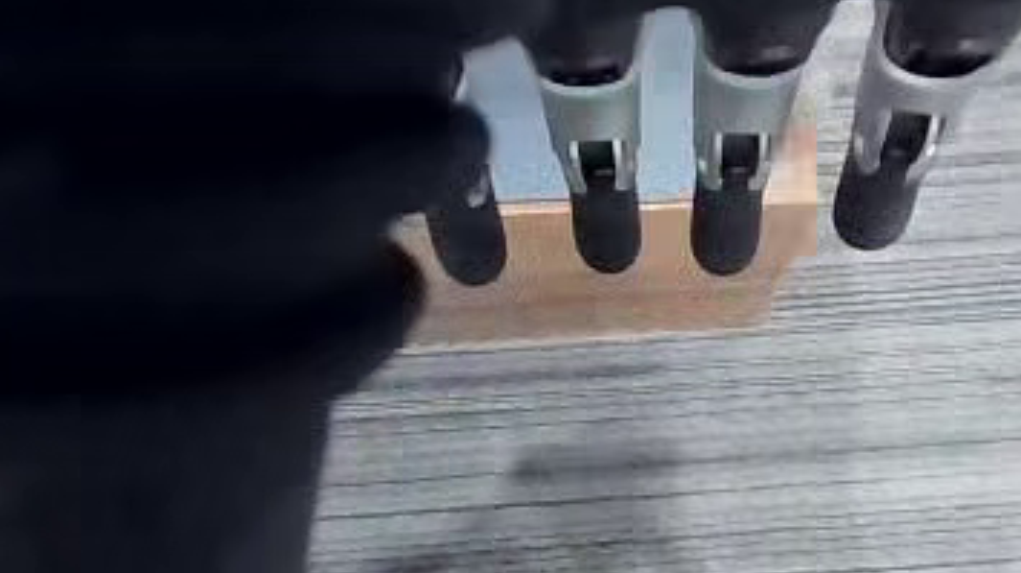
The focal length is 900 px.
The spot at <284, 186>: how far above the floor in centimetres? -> 54.8 cm.
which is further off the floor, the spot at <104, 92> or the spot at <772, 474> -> The spot at <104, 92>.
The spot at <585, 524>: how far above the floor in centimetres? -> 0.0 cm.
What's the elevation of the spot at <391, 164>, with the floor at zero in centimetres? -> 54.6 cm.
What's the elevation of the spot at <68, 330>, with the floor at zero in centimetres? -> 54.5 cm.
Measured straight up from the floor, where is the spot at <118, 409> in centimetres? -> 54.0 cm.
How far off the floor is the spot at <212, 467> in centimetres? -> 53.2 cm.
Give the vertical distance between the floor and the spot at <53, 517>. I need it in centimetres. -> 53.1 cm.
